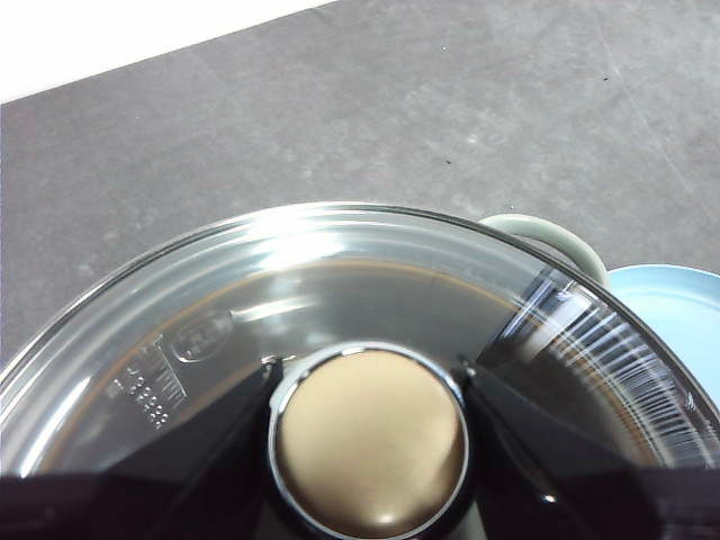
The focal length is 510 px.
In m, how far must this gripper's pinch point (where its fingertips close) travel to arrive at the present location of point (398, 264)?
0.073

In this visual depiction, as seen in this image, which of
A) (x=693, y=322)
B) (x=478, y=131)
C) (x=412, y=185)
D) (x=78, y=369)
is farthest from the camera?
(x=478, y=131)

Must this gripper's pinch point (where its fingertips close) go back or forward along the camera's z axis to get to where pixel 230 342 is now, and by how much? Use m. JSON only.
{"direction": "forward", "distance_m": 0.059}

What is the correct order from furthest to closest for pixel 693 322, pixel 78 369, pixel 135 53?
pixel 135 53
pixel 693 322
pixel 78 369

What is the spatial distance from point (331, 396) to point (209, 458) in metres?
0.025

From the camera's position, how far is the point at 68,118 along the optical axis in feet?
1.530

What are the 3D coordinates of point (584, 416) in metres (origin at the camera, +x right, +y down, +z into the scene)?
(0.078, 0.053, 0.184)

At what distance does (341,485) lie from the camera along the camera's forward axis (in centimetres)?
9.1

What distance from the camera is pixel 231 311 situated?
19.4 centimetres

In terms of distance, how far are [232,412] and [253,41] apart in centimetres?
54.3

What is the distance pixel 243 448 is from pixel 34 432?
105 millimetres

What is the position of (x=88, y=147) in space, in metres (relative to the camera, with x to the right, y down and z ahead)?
(-0.242, -0.106, 0.443)

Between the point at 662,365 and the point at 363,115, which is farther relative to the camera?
the point at 363,115

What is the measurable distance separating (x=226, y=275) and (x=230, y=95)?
354 mm

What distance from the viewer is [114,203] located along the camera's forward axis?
1.326 ft

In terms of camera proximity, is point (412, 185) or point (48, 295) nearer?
point (48, 295)

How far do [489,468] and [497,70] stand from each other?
516mm

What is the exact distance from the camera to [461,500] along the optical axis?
94mm

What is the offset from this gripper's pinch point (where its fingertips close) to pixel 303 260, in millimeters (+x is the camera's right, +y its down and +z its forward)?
(-25, -31, 65)

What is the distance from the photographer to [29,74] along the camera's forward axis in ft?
1.557

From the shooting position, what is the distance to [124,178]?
421 millimetres

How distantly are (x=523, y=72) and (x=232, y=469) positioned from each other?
540mm

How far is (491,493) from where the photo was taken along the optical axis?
0.330ft

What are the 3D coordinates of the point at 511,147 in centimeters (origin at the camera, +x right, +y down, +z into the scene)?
(12.9, -11.1, 46.4)

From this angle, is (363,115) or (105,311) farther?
(363,115)

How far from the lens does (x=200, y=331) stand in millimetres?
191

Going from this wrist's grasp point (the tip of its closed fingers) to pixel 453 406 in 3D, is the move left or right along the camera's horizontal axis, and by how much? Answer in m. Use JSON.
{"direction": "right", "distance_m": 0.017}
